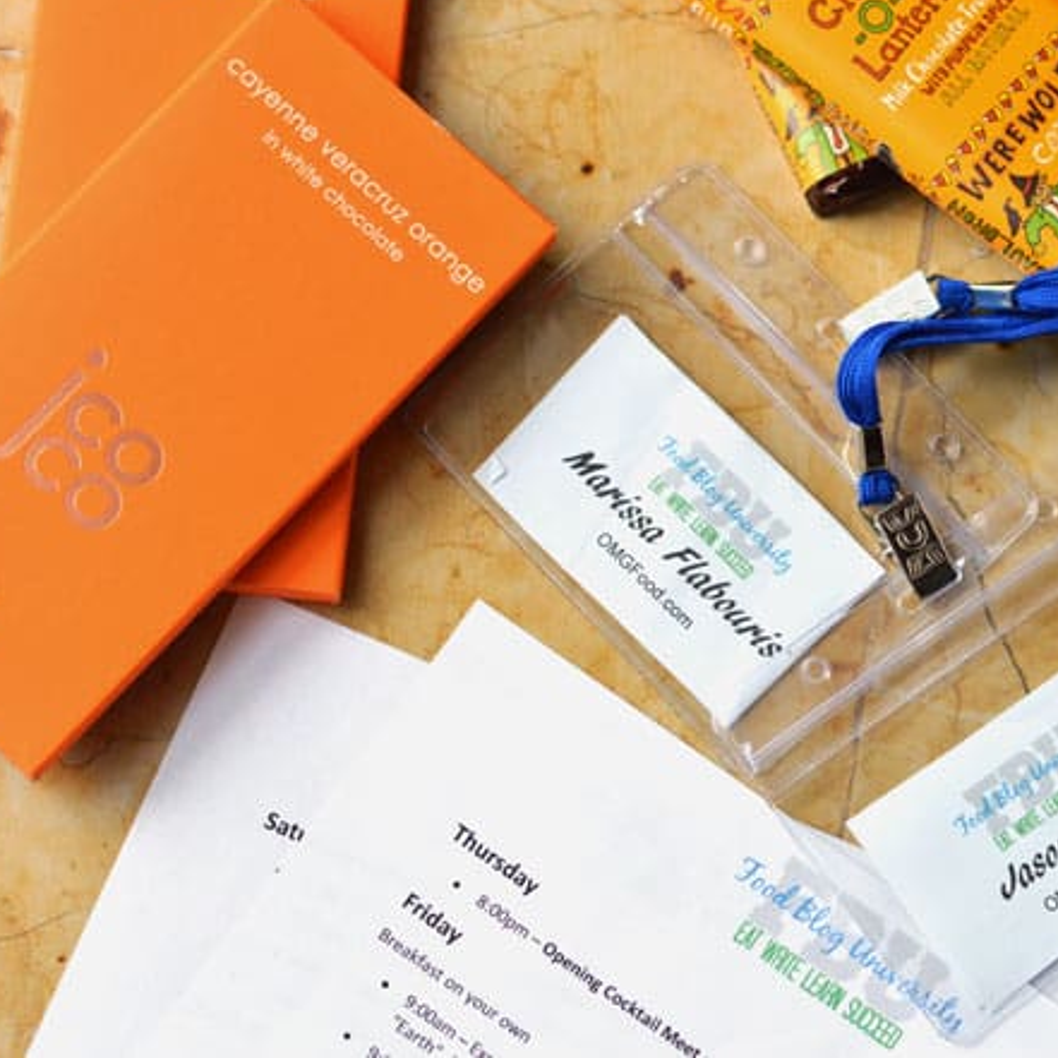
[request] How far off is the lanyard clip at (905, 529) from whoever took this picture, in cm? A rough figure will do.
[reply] 52
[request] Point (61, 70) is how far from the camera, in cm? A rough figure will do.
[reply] 53
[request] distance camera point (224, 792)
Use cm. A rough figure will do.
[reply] 53
